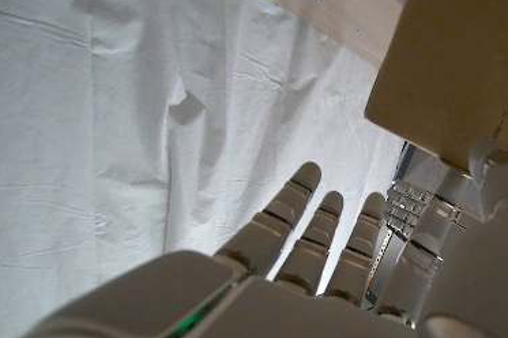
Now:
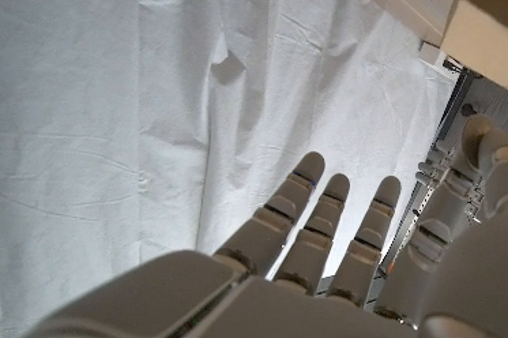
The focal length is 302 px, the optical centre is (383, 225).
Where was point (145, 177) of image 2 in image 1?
[102, 220]
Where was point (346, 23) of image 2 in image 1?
[305, 60]
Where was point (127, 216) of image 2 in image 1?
[83, 260]
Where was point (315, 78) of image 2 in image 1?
[277, 111]
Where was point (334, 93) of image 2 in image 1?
[297, 124]
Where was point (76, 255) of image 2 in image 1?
[27, 305]
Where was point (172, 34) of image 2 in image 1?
[127, 80]
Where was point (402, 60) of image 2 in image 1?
[363, 89]
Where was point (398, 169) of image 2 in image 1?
[368, 190]
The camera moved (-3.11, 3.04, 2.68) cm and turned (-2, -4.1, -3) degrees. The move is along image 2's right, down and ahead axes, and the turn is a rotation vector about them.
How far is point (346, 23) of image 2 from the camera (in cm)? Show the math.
Match in image 1: (305, 60)
Lens distortion: small, but non-square pixels can throw off triangulation
Estimated depth: about 73.5 cm
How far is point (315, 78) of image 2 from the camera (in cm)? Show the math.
Match in image 1: (277, 111)
Lens distortion: small, but non-square pixels can throw off triangulation
Estimated depth: about 75.2 cm
